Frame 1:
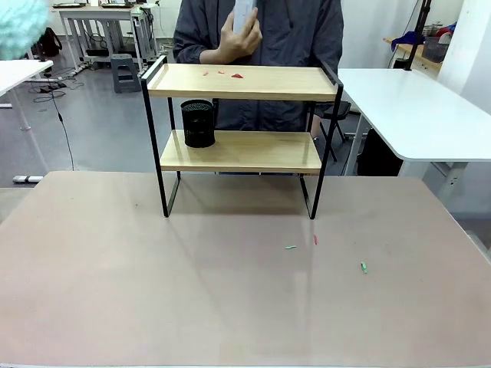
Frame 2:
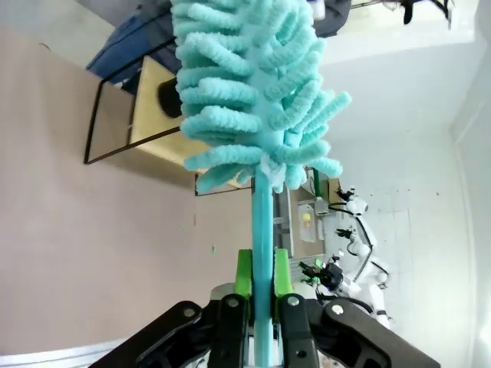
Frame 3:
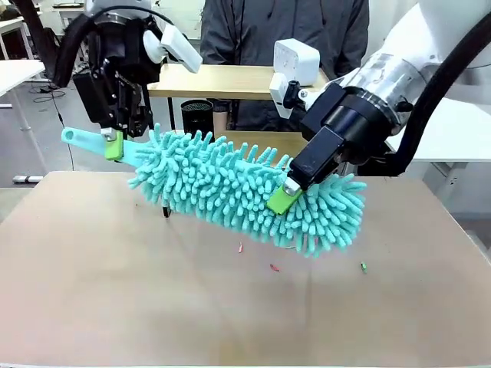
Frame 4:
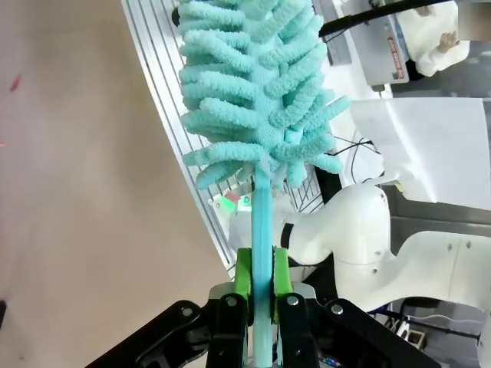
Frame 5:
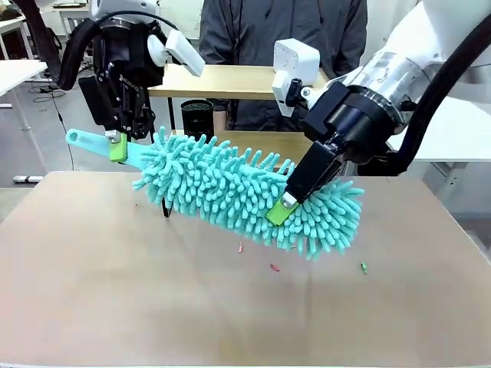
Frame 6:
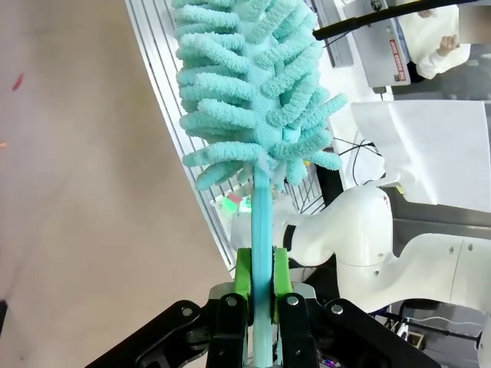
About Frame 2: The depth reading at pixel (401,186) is 327 cm.
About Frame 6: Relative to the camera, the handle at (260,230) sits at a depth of 13 cm.
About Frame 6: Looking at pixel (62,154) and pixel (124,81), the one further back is pixel (124,81).
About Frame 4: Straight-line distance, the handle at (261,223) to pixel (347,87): 94 cm.
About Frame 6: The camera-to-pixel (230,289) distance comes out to 12 cm.
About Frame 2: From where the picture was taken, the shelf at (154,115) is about 51 cm away.
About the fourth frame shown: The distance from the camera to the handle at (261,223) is 13 cm.
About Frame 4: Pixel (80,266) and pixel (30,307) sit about 11 cm from each other.
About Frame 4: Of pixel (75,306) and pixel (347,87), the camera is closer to pixel (75,306).
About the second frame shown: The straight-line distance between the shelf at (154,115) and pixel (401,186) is 351 cm.
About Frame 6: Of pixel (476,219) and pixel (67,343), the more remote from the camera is pixel (476,219).
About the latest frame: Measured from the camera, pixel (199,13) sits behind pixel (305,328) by 3 cm.
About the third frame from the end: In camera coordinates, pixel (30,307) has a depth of 30 cm.
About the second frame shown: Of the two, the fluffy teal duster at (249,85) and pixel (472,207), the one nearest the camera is the fluffy teal duster at (249,85).
